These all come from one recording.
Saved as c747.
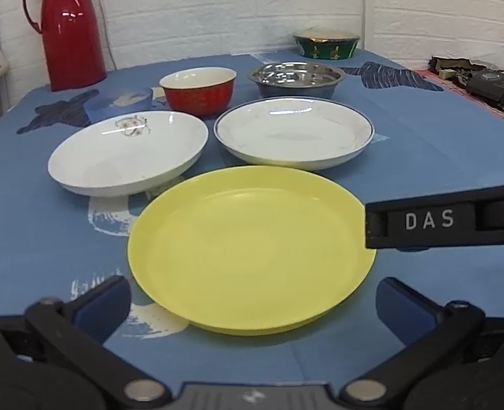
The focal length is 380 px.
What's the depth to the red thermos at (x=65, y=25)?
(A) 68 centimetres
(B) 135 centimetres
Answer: A
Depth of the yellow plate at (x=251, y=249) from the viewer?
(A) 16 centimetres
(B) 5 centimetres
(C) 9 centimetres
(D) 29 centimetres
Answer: D
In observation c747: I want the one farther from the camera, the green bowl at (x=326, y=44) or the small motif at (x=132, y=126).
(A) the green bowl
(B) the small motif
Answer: A
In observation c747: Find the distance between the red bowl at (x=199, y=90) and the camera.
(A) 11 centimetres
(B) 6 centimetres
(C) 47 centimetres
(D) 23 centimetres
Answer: C
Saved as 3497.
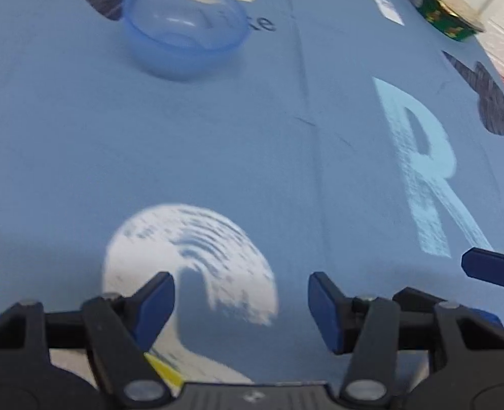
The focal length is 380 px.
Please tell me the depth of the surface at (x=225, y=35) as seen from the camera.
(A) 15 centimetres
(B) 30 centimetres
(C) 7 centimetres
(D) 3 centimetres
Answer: B
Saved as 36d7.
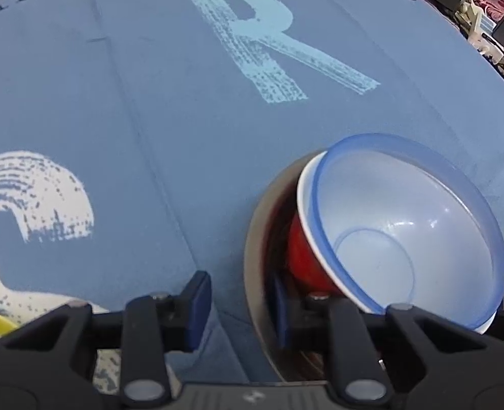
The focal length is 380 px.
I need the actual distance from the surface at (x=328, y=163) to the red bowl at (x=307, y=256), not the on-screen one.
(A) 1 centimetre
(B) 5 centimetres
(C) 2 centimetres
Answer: B
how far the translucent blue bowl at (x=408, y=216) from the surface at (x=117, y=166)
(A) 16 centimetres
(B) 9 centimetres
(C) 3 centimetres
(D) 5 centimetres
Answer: A
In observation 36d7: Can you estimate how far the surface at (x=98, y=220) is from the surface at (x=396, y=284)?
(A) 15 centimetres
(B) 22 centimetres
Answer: A
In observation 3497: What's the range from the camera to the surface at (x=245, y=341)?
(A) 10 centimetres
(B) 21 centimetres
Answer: B
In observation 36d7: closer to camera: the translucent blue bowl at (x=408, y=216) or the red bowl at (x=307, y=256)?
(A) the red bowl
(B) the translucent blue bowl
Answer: A
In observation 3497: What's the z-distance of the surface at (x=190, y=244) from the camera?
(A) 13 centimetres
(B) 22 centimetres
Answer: B
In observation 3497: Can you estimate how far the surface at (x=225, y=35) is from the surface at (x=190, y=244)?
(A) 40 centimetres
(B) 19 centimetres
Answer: B
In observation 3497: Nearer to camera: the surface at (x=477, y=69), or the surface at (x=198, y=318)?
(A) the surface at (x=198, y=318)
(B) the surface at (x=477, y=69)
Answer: A
